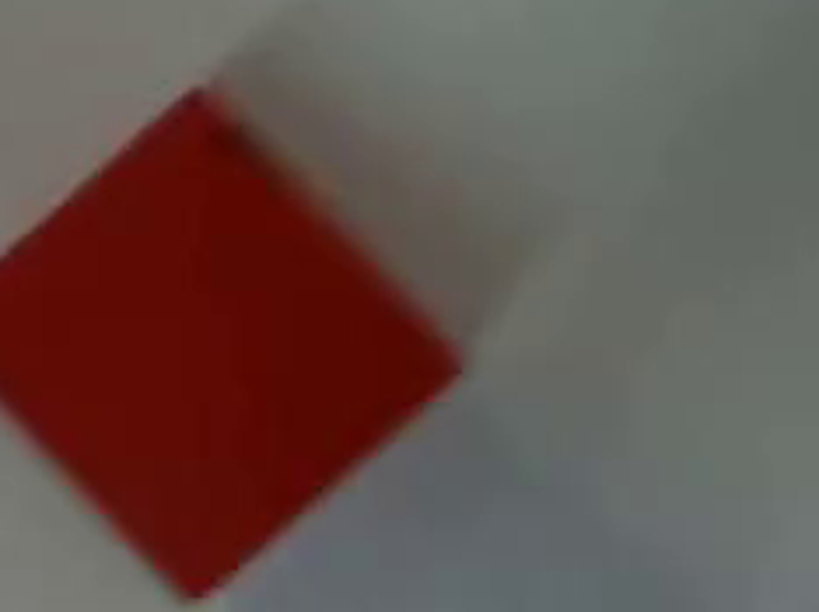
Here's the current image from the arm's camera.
(1) I want to know how far the red block seen at 190,330 is from the camera. I need it in centimetres. Round it. Tell me briefly.
Solution: Roughly 25 cm from the viewpoint.
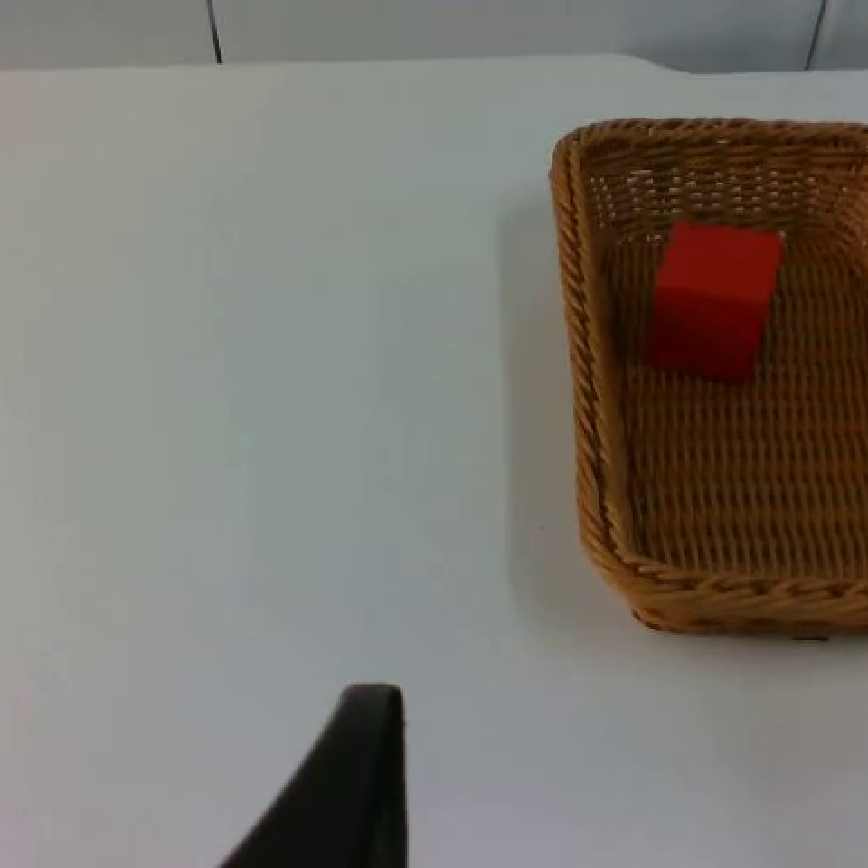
(2) I want to know how far the red cube seen at 720,270 is from the camera. I need it in centimetres. Round it. Tell me briefly.
Solution: Roughly 50 cm from the viewpoint.
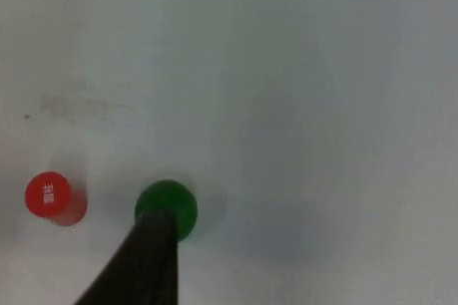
(3) I want to know how far the red cylinder seen at 52,199 is from the camera. I need it in centimetres. Round it. Tell me briefly.
Solution: Roughly 39 cm from the viewpoint.
